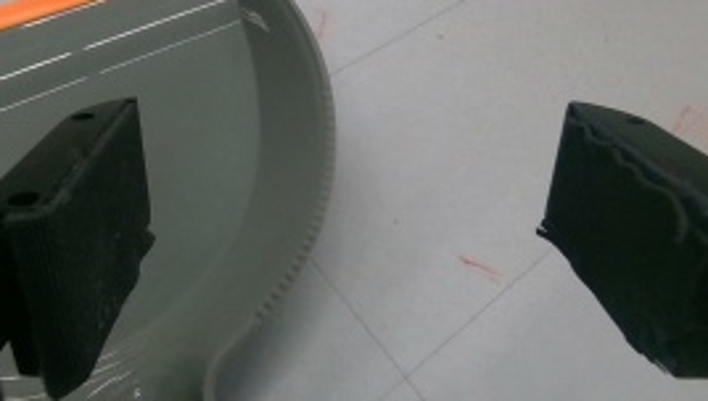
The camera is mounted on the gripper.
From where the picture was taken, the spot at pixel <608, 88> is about 220 mm away.
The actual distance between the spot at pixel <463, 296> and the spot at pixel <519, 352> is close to 22 mm.
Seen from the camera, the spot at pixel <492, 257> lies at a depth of 181 mm.
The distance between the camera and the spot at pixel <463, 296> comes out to 173 mm.
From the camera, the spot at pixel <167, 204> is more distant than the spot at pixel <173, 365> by 23 mm.
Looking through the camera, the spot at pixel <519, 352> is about 168 mm away.
